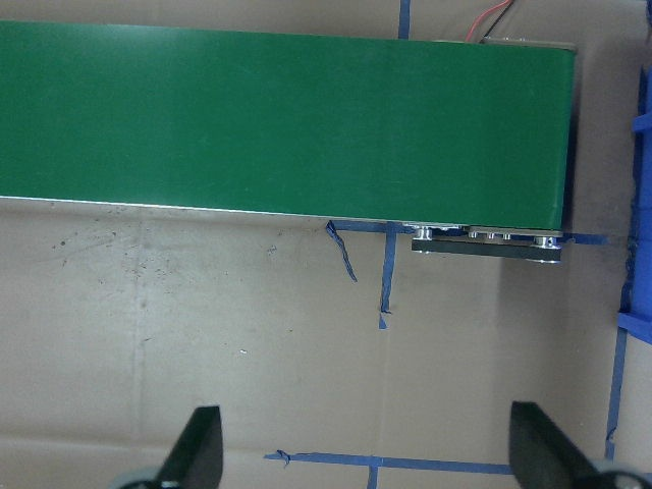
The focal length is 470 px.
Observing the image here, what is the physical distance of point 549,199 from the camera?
0.397m

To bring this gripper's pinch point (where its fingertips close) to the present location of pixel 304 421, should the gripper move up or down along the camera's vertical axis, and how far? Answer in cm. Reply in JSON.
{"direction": "down", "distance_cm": 12.5}

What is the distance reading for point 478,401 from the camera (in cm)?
48.0

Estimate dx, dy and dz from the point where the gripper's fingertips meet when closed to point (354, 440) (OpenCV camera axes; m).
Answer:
(0.012, 0.145, 0.325)

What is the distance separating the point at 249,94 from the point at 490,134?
0.676ft

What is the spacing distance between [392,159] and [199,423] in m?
0.305

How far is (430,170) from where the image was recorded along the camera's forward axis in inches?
15.65

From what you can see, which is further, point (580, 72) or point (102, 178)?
point (580, 72)

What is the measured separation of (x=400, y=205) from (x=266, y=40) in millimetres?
178

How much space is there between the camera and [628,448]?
1.575 feet

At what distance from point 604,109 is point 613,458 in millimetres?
355

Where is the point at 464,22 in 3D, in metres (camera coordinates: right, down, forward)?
(0.128, -0.213, 0.458)

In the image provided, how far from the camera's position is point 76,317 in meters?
0.482

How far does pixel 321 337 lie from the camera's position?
1.572ft

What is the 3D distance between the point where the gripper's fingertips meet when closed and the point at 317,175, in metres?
0.267

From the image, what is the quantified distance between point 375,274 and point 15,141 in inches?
13.53

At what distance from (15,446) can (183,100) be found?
0.405 m

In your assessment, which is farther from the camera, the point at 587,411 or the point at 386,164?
the point at 587,411

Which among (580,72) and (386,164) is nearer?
(386,164)

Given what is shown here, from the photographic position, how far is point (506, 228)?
1.303 ft

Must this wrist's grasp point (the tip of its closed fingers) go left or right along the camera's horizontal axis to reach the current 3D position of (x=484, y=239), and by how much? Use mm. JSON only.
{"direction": "right", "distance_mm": 123}

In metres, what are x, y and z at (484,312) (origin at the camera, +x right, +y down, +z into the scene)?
(0.154, 0.072, 0.475)

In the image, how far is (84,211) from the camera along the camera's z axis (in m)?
0.475

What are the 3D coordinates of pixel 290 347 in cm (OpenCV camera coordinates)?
(-4.2, 10.9, 48.0)

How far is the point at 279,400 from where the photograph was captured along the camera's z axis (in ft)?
1.587
